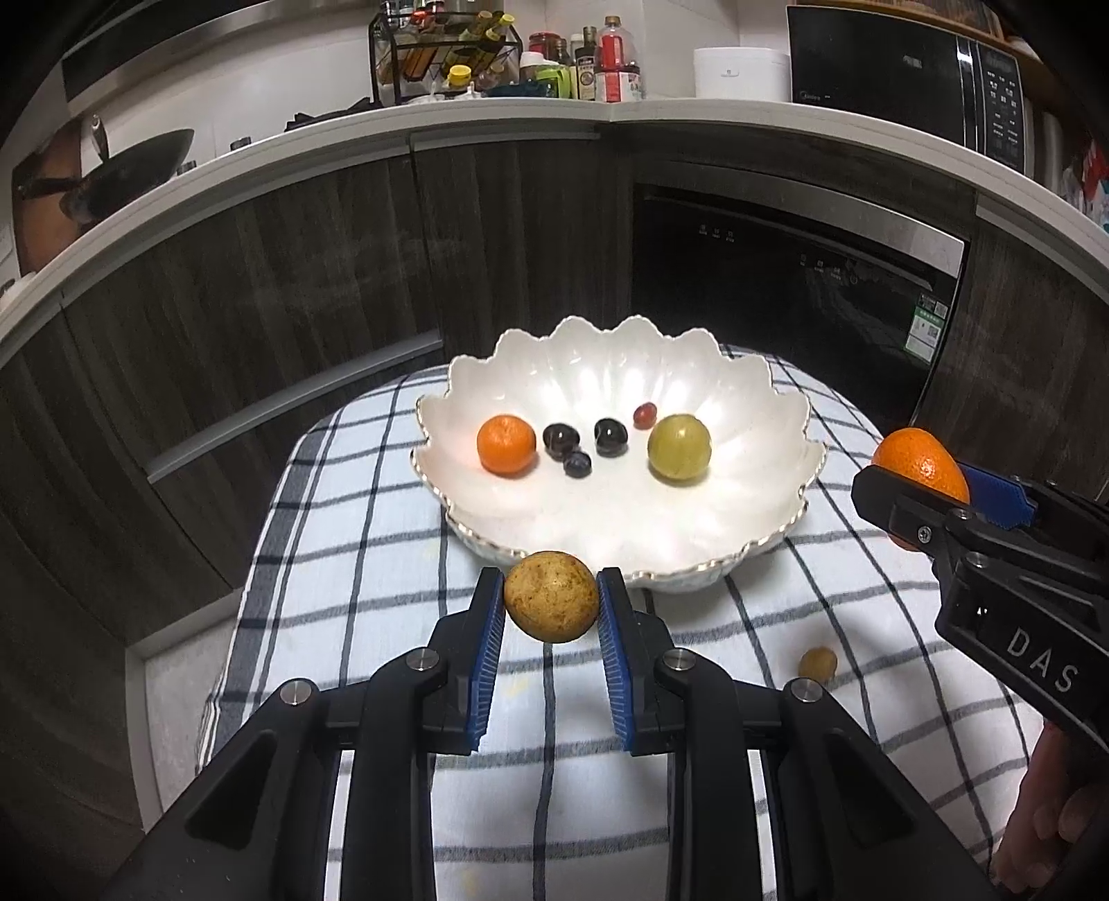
Suppose the planner mirrors the frame horizontally. Which side, left or right, holds the checked cloth @ (361, 541)?
Right.
Is the right half of the image free of the part of the white scalloped bowl @ (755, 387)?
No.
The arm nudges the round speckled brown fruit @ (550, 594) directly toward the dishwasher. In which image direction does the round speckled brown fruit @ (550, 594) move, right or left?
Right.
Trimming the picture from its right side, which would disappear sooner: the dishwasher or the round speckled brown fruit @ (550, 594)?
The dishwasher.
Relative to the dishwasher, does the green fruit @ (680, 445) belong to the background or the foreground of the shot?
The foreground.
In a NumPy image array indexed as img[row, col] with row 0 at the top, is the row index of the round speckled brown fruit @ (550, 594) smaller than that of the dishwasher?
No.
